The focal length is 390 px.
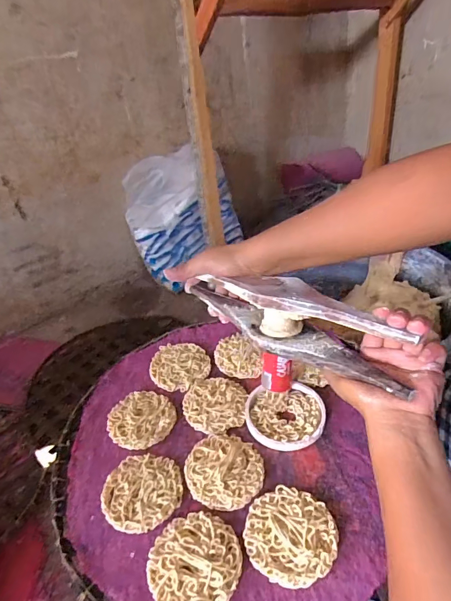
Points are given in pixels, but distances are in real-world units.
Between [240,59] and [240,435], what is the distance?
105.6 cm

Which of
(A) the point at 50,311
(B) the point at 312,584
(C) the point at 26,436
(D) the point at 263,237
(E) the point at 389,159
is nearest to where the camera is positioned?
(B) the point at 312,584

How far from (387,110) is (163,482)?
1.327 m

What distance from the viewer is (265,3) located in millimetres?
796

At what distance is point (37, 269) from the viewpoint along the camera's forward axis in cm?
91.9

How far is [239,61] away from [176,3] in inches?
17.52

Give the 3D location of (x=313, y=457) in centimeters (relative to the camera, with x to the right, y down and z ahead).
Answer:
(8.9, 16.0, 39.6)

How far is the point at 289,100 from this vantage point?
1.286m

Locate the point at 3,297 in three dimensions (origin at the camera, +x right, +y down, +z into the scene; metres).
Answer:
(-0.514, -0.006, 0.902)

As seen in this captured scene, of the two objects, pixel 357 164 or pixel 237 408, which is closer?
pixel 237 408

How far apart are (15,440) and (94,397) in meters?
0.328

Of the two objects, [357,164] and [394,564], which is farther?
[357,164]

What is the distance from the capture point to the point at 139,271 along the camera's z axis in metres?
1.104

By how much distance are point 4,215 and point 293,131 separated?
97.8 cm

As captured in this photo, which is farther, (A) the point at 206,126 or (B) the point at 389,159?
(B) the point at 389,159

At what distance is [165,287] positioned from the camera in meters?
1.031

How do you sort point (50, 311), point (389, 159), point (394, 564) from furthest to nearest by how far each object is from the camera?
point (389, 159), point (50, 311), point (394, 564)

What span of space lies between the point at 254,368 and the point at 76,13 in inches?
31.69

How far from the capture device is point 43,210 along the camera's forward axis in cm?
88.2

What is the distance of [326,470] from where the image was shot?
382 mm

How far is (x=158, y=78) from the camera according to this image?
0.942m

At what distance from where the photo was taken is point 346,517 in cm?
34.2

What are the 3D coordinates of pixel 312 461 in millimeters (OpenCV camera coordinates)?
(88, 162, 393)
